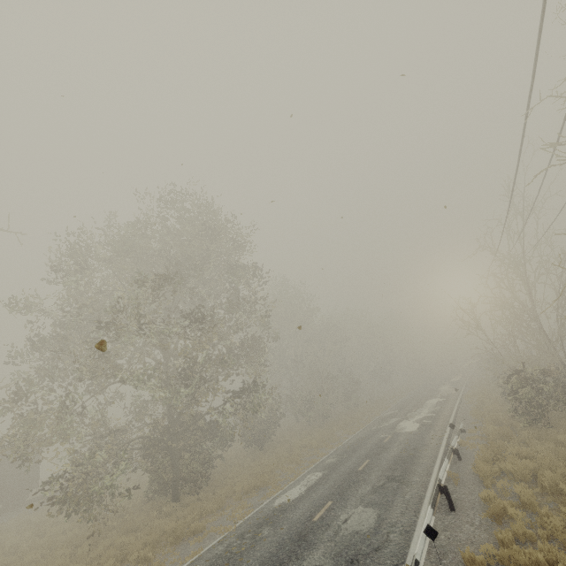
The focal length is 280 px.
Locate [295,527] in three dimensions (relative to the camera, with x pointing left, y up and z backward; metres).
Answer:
(-0.46, -8.76, -10.13)

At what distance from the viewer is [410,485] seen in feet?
37.7

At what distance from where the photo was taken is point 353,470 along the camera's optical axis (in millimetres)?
14492

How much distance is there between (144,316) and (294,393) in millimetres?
27938

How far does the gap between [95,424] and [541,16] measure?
22256 millimetres

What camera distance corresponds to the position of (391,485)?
1181 cm

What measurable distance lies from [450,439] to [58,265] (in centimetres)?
2412

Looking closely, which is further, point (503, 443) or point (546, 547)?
point (503, 443)

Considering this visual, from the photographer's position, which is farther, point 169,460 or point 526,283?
point 526,283

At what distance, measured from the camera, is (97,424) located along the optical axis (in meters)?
15.9

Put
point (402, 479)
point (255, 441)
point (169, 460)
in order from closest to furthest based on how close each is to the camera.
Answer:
point (402, 479)
point (169, 460)
point (255, 441)

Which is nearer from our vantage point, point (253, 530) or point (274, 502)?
point (253, 530)

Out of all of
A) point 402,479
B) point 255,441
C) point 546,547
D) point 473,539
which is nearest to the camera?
point 546,547

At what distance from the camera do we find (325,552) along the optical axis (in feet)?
27.3

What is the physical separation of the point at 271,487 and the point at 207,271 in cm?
1315

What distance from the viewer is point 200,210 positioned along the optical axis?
17859 mm

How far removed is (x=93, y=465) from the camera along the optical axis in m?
14.2

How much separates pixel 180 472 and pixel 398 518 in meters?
12.8

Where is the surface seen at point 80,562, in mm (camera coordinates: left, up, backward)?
(8256, -11400, -11562)

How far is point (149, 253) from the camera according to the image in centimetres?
1866

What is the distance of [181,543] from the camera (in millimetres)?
11625
